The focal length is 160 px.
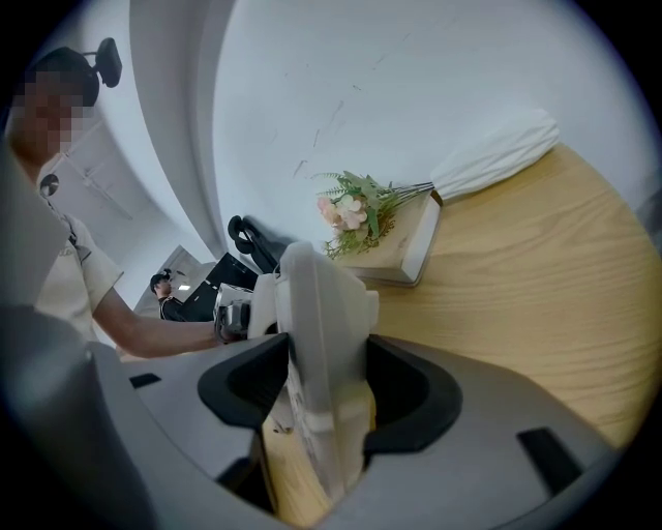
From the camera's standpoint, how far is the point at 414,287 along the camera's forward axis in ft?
0.621

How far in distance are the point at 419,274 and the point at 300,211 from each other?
1.502 ft

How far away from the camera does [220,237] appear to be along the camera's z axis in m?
1.629

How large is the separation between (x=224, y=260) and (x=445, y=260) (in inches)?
75.13

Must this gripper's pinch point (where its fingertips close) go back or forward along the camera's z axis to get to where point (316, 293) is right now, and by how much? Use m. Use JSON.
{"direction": "back", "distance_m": 0.031}

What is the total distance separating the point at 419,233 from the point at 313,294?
181 mm

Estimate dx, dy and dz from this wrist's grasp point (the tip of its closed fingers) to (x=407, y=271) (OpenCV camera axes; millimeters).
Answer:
(103, -40, 75)

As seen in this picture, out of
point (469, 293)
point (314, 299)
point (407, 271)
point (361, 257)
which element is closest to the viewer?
point (314, 299)

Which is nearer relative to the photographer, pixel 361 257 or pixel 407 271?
pixel 407 271

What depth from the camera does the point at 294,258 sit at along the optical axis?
79 mm

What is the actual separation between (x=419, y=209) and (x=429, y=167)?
113 mm

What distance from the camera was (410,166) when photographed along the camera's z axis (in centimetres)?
25.1

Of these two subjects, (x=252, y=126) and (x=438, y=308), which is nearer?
(x=438, y=308)

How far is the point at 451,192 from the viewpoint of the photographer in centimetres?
18.2

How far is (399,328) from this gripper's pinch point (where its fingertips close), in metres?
0.117

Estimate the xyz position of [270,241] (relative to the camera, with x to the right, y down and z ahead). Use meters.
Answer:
(-0.364, -0.117, 0.918)

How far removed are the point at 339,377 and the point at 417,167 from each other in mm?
334

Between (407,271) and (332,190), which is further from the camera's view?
(332,190)

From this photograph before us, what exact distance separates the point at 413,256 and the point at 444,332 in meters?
0.098

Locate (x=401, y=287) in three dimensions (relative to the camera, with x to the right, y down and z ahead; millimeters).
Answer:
(101, 37, 206)

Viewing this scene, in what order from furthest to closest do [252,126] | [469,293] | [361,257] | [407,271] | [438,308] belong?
[252,126], [361,257], [407,271], [438,308], [469,293]

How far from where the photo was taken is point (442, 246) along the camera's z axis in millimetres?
187

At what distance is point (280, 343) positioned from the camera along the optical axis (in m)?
0.080

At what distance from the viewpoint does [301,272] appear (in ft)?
0.255

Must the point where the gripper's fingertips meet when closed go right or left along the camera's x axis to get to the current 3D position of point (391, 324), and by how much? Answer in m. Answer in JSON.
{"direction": "right", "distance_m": 0.086}

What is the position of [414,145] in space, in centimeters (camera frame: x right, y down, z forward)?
(14.8, -20.2, 21.7)

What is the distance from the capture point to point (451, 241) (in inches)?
7.00
